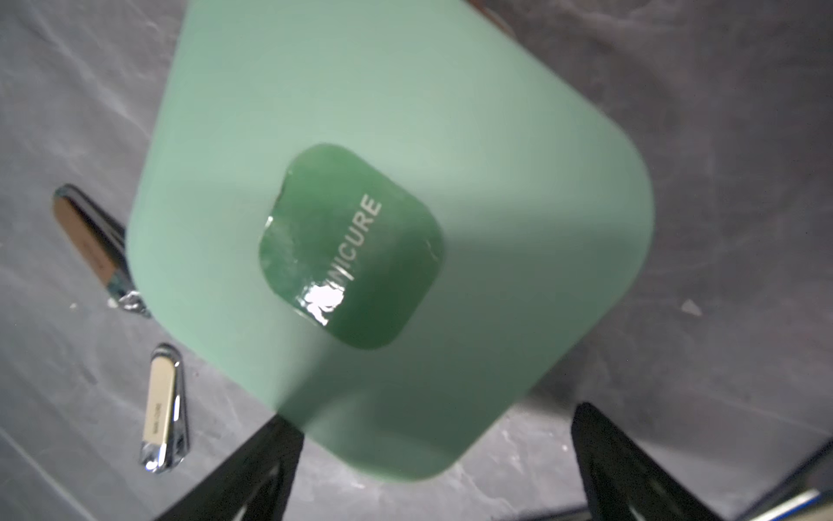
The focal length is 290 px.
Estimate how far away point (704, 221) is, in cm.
7.9
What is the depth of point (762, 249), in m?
0.079
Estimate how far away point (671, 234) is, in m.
0.081
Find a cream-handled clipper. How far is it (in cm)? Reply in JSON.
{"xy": [163, 453], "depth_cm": 12.8}
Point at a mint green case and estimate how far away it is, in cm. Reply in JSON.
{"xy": [395, 80], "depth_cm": 5.2}
